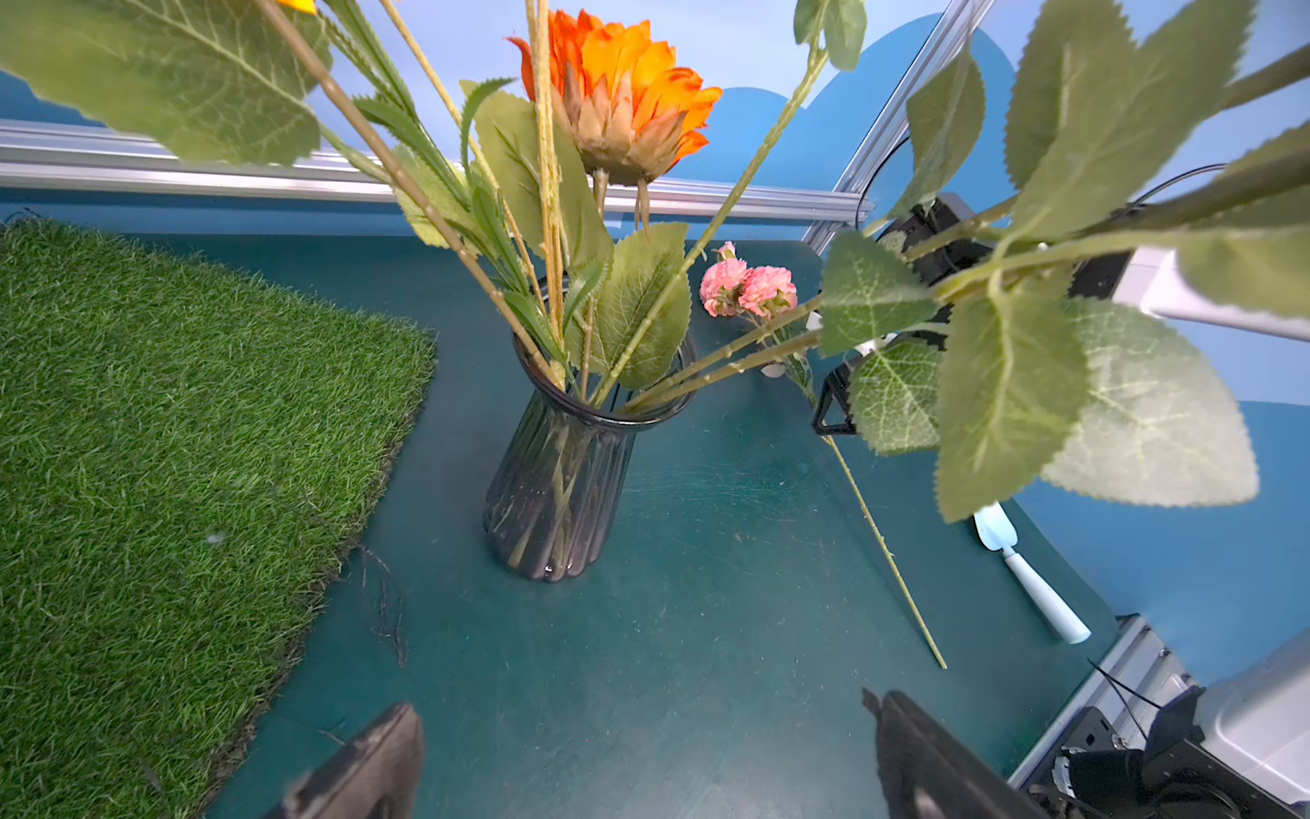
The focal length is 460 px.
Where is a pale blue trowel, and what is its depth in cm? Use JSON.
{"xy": [998, 536], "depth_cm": 55.3}
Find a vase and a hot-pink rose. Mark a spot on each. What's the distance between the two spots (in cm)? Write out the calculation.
Vase: pixel (557, 484), depth ≈ 27.6 cm
Hot-pink rose: pixel (766, 285), depth ≈ 56.8 cm
Gap across the image ≈ 29.0 cm
Depth gap = 56.8 − 27.6 = 29.2 cm
Distance = √(gap across the image² + depth gap²) = √(29.0² + 29.2²) = 41.2 cm
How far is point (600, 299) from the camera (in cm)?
24.8
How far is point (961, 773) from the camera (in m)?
0.070
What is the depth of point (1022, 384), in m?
0.094
